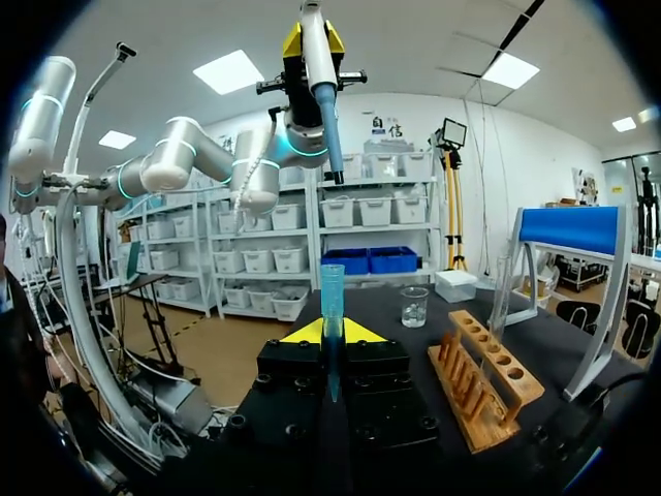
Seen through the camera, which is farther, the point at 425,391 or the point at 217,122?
the point at 217,122

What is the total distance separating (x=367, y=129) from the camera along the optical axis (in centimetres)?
231.9

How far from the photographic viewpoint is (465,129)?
1480mm

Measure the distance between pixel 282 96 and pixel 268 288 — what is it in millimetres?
2335

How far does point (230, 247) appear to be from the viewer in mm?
2568

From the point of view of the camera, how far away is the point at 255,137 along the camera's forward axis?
0.374m

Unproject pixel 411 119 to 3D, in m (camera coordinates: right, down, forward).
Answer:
(0.934, -1.484, 2.245)

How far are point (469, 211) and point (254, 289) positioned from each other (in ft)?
8.701

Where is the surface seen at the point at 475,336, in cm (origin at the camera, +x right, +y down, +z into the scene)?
(20.1, 13.6, 24.2)

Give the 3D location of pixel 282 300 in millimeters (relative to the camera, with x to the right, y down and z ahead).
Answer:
(-479, 538, 1903)

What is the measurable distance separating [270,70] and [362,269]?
2229 millimetres

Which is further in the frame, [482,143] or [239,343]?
[482,143]

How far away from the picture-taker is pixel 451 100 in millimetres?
2143

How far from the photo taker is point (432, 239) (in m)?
2.231

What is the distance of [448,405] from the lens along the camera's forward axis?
0.676 ft

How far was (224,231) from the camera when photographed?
7.004ft

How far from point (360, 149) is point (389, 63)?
108.2 centimetres

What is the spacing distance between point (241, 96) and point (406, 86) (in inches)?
79.71

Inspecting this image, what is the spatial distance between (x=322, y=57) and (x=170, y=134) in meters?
0.451

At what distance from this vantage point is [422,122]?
7.321 ft

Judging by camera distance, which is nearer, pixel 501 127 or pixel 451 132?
pixel 451 132

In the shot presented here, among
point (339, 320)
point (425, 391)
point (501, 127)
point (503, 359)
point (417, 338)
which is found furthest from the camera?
point (501, 127)

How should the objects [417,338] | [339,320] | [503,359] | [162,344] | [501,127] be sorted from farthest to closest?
[501,127] → [162,344] → [417,338] → [503,359] → [339,320]
